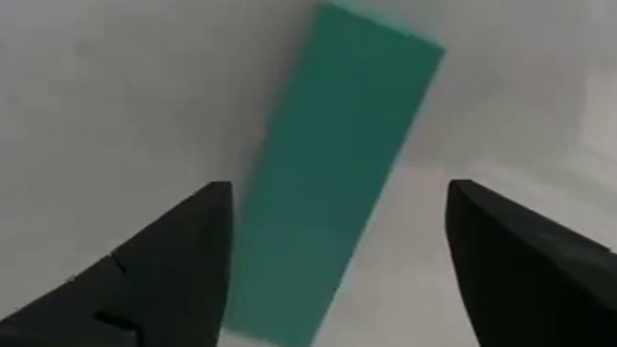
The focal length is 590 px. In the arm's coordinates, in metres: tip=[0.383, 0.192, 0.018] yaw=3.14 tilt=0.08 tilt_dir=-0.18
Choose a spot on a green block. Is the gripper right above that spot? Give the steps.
Green block: pixel (367, 64)
Spot straight below the gripper: (355, 190)
Error right in the picture ≈ 0.001 m
Error up in the picture ≈ 0.025 m
Picture right, in the arm's axes = (cos(yaw), sin(yaw)) = (cos(3.14), sin(3.14)) = (-1.000, 0.002)
Picture up, in the arm's axes = (-sin(yaw), cos(yaw)) = (-0.002, -1.000)
Move = error right · picture right + error up · picture up = 0.001 · (-1.000, 0.002) + 0.025 · (-0.002, -1.000) = (-0.001, -0.025) m
New position = tip + move = (0.383, 0.192) + (-0.001, -0.025) = (0.382, 0.167) m
Distance to move = √((-0.001)² + (-0.025)²) = 0.025 m
Lined up (within 0.02 m)? 0.025 ≥ 0.02, so no
